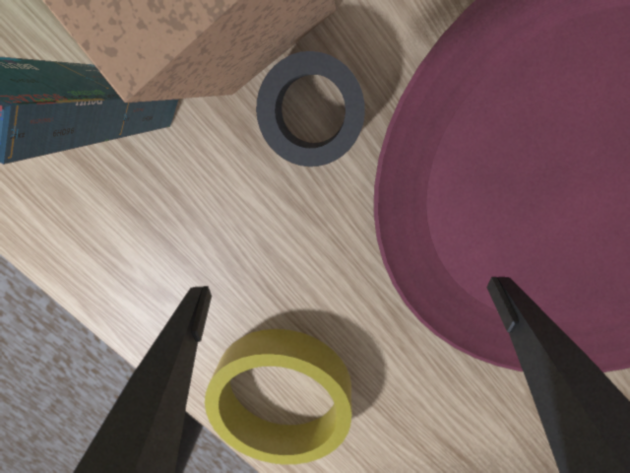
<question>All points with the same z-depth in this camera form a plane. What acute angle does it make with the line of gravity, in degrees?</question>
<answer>67°.</answer>
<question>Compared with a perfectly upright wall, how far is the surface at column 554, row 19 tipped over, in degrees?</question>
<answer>70°.</answer>
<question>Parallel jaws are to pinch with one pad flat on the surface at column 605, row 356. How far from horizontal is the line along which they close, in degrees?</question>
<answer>64°.</answer>
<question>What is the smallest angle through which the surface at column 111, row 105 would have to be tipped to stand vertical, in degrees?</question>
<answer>0°.</answer>
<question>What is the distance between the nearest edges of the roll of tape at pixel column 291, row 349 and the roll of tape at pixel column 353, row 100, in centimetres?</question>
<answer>11.0 cm.</answer>
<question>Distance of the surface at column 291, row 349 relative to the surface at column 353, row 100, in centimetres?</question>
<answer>14.3 cm.</answer>
